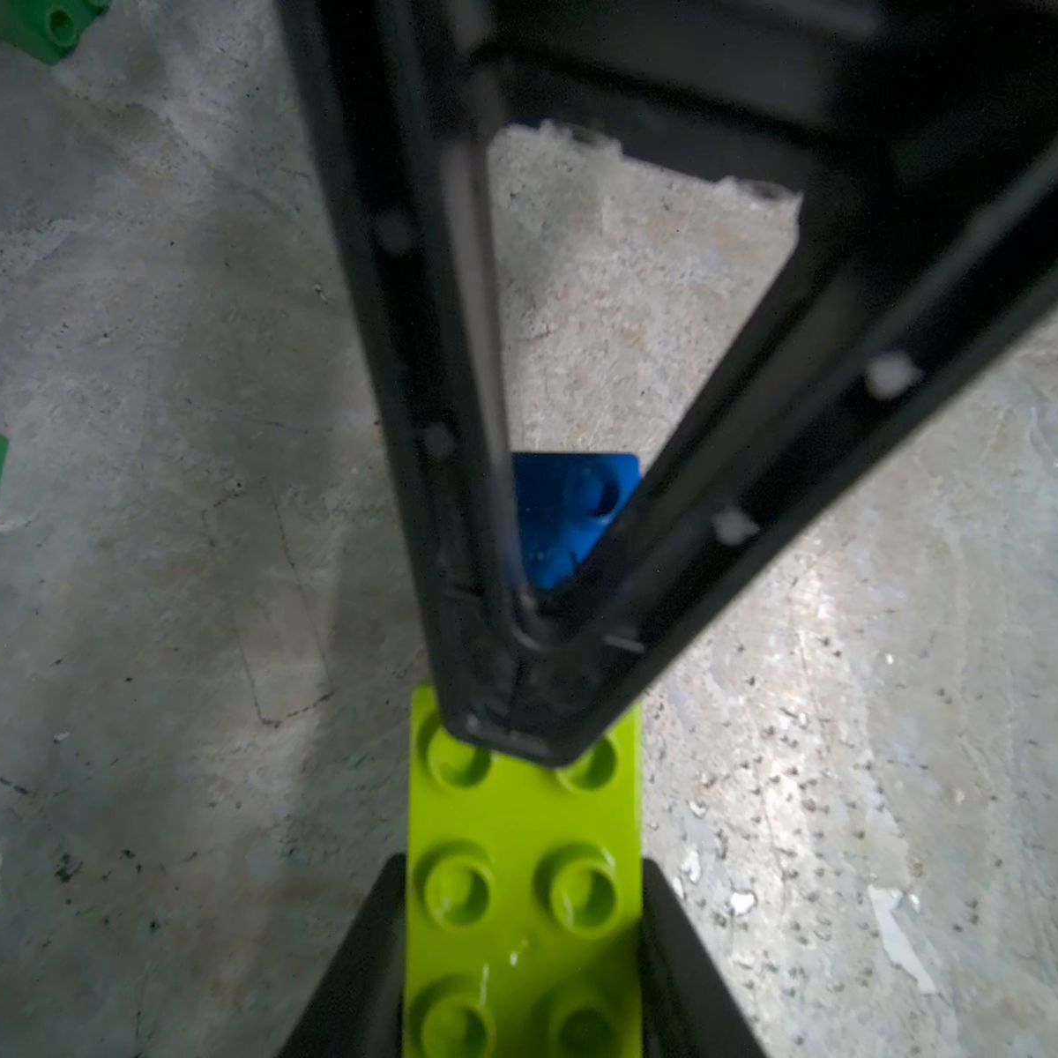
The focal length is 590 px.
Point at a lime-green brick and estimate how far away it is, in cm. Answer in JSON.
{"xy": [522, 835], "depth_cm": 7.9}
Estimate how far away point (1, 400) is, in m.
0.158
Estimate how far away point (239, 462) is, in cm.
15.5
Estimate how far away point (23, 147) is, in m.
0.177
